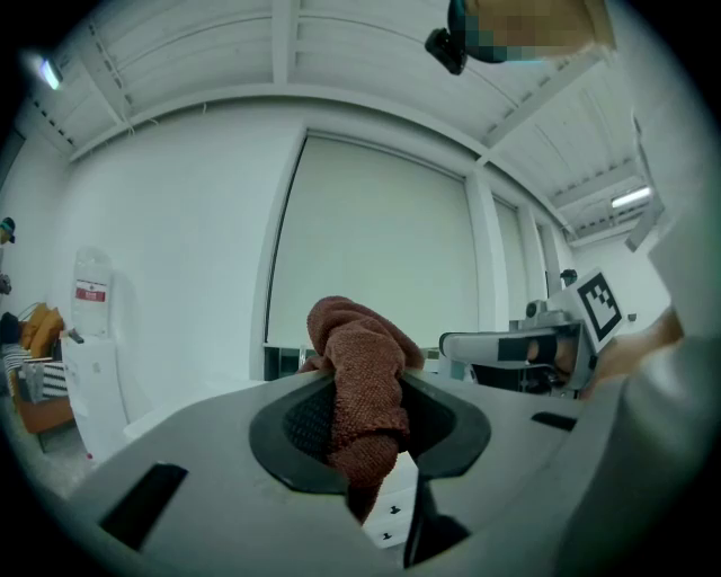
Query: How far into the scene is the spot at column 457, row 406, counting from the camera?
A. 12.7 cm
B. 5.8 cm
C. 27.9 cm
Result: B. 5.8 cm
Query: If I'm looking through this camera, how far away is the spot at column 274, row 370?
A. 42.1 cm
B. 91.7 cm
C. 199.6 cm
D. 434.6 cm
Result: B. 91.7 cm
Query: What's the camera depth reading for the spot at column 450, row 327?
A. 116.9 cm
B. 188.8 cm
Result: A. 116.9 cm
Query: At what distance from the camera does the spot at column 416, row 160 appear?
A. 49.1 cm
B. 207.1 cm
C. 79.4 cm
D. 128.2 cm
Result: D. 128.2 cm
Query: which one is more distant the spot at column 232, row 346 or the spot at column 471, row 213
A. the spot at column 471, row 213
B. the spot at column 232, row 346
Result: A. the spot at column 471, row 213
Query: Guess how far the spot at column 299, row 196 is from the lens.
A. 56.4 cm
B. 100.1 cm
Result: B. 100.1 cm
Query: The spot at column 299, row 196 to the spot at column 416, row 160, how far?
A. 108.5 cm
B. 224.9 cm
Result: A. 108.5 cm
